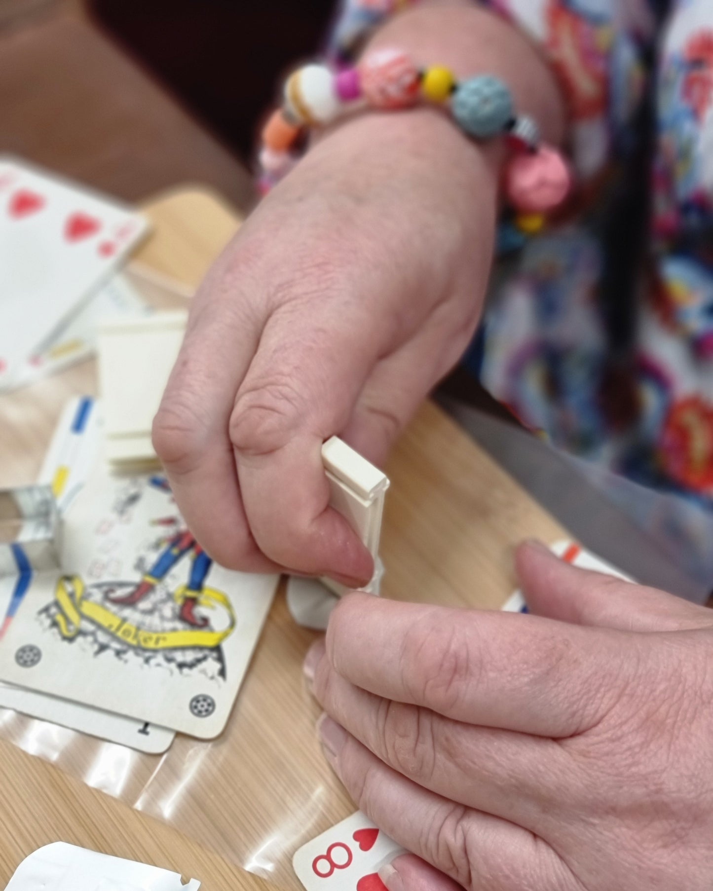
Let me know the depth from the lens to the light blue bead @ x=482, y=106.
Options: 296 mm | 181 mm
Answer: 296 mm
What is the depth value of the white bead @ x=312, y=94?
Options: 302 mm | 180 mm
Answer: 302 mm
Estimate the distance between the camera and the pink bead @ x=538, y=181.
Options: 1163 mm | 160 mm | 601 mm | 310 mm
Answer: 310 mm
